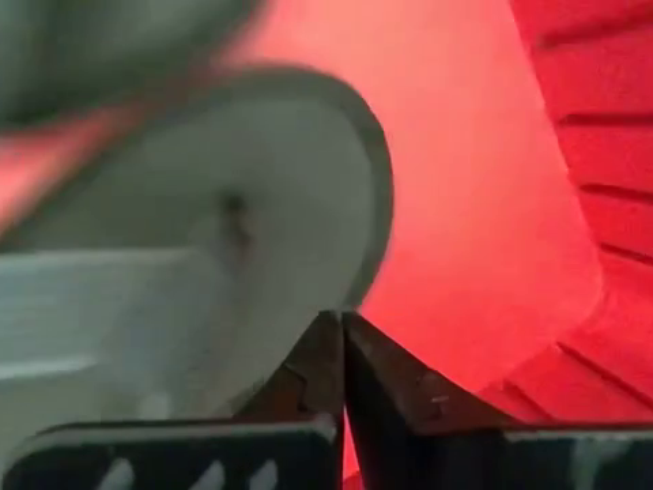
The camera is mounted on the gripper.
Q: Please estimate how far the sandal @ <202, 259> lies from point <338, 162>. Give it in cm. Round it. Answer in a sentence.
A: The sandal @ <202, 259> and point <338, 162> are 6 cm apart.
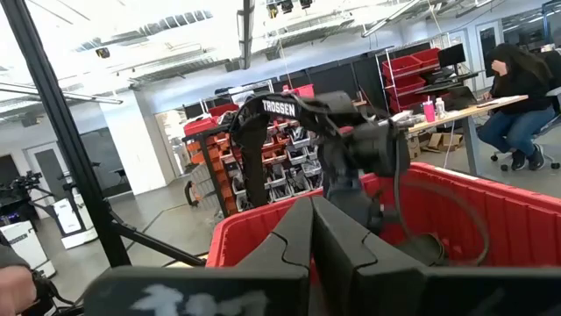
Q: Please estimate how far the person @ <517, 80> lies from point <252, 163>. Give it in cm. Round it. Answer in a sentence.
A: The person @ <517, 80> and point <252, 163> are 307 cm apart.
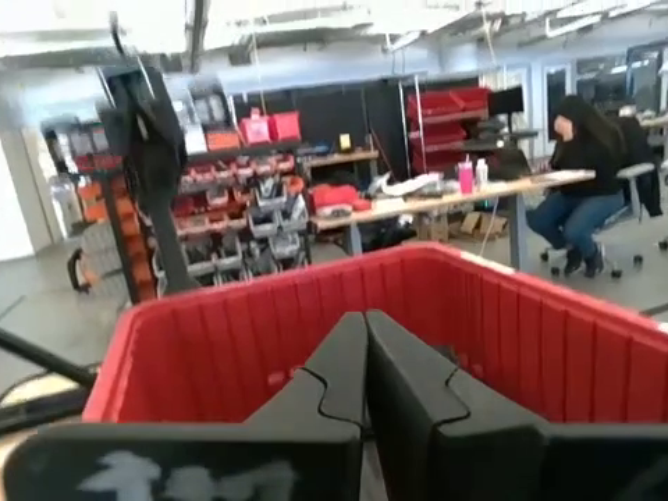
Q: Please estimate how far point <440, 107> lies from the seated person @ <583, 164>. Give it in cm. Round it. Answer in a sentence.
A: Point <440, 107> and the seated person @ <583, 164> are 175 cm apart.
